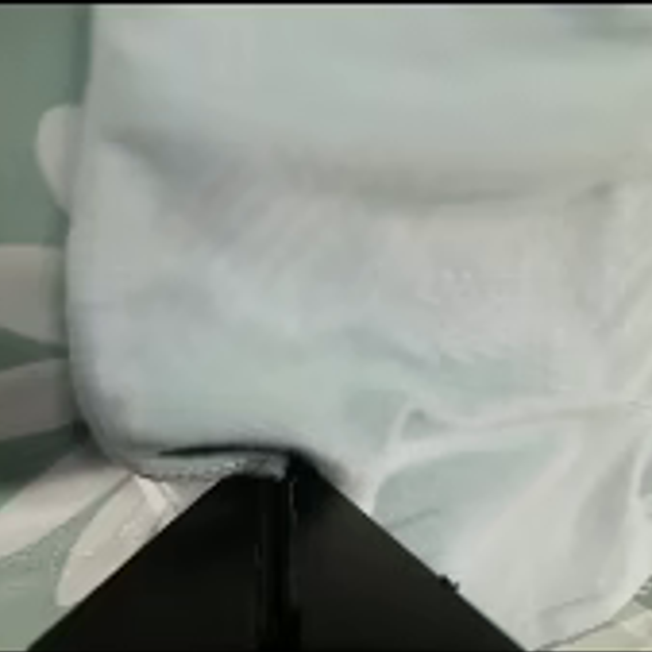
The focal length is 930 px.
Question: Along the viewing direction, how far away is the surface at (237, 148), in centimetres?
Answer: roughly 12.3 centimetres

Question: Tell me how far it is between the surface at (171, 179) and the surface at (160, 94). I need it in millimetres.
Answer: roughly 12 millimetres

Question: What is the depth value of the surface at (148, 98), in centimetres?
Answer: roughly 11.2 centimetres

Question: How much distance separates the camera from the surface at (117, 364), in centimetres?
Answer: roughly 13.0 centimetres

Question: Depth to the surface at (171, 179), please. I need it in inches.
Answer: roughly 4.8 inches

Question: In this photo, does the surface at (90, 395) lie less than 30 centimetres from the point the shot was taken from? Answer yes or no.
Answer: yes

